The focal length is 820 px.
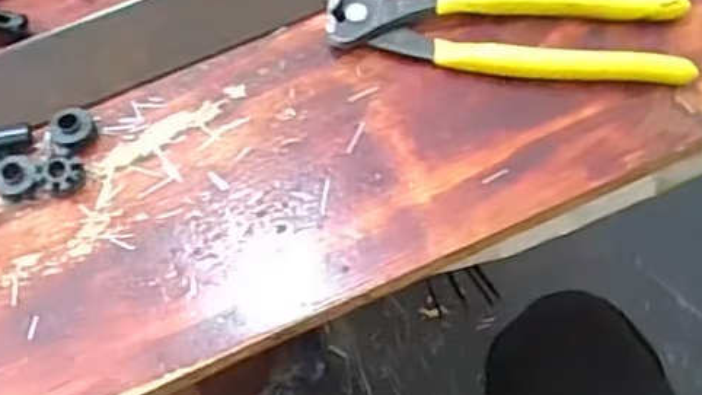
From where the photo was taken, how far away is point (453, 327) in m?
1.06

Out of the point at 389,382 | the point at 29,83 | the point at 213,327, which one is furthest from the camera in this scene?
the point at 389,382

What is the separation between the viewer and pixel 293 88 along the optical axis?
382mm

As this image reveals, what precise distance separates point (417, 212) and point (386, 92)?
0.203 feet

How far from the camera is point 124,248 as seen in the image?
350 mm

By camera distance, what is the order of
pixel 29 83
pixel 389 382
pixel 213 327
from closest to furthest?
pixel 213 327 → pixel 29 83 → pixel 389 382

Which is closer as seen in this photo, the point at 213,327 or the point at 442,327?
the point at 213,327

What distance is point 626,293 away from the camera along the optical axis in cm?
104.7

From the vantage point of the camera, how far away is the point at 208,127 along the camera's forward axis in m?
0.38

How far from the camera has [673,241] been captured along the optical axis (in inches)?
41.31

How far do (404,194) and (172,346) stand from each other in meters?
0.12

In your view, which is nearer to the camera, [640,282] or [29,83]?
[29,83]

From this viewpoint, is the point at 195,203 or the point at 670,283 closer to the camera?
the point at 195,203

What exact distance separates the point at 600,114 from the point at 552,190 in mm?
47

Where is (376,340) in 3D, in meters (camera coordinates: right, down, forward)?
(0.032, 0.180, 1.037)

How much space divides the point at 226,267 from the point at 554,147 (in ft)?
0.50

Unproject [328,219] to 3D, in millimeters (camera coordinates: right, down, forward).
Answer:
(-10, 9, 353)

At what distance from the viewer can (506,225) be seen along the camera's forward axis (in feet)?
1.14

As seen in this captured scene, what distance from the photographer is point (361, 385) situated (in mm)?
1018

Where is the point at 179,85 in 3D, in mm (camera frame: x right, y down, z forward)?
(-79, -52, 384)

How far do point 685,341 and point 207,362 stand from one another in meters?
0.86

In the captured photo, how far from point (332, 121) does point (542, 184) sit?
0.319 ft

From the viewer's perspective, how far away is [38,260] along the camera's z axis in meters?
0.35
